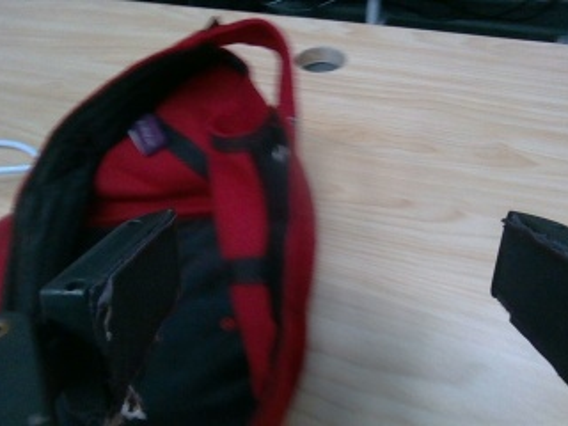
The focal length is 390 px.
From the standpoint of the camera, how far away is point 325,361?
0.630ft

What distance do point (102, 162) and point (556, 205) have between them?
11.28 inches

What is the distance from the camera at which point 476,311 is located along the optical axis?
0.202m

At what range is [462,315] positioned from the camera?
20.1 cm

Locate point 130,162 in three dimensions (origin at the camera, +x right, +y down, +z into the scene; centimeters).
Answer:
(-9.2, -3.0, 23.4)

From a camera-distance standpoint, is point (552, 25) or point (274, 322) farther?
point (552, 25)

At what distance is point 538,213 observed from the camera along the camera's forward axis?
0.784 feet

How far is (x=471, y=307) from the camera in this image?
0.667ft

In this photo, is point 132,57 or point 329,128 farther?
point 132,57

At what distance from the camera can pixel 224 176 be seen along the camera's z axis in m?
0.214

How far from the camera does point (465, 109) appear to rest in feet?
1.024

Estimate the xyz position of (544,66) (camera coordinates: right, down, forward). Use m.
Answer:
(0.240, -0.135, 0.344)

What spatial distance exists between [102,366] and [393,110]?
0.992ft

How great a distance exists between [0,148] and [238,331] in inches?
10.61

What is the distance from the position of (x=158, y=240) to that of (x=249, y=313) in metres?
0.122

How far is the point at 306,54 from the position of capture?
387 mm

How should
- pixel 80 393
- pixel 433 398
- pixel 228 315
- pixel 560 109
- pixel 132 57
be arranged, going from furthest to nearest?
pixel 132 57 > pixel 560 109 > pixel 228 315 > pixel 433 398 > pixel 80 393

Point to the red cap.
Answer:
(224,134)
